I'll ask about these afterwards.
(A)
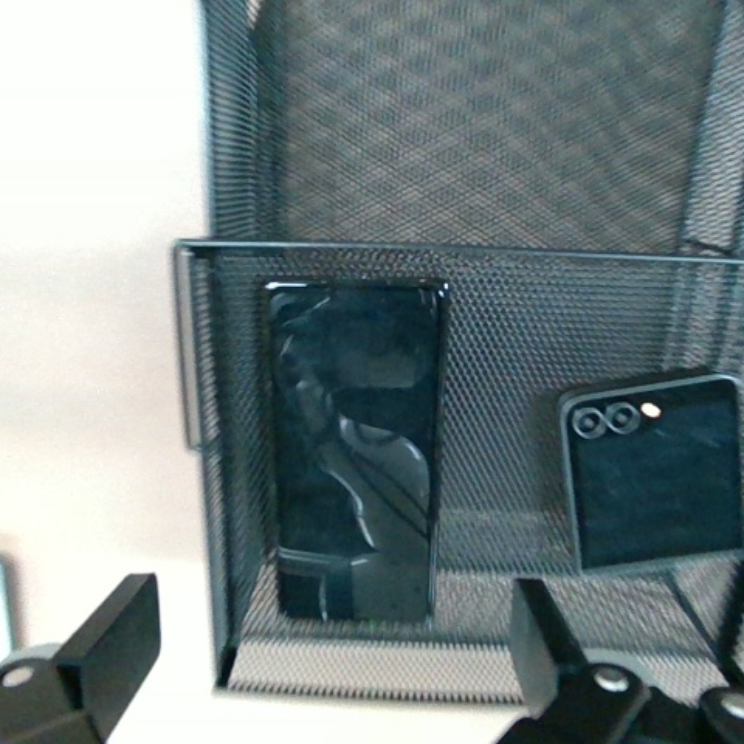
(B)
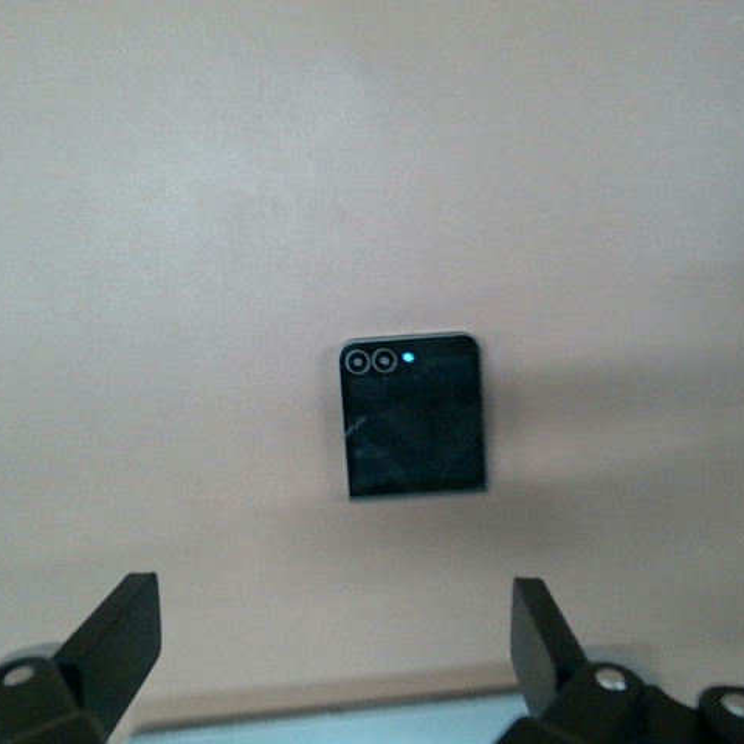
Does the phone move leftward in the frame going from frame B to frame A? no
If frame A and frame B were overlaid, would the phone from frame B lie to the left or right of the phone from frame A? left
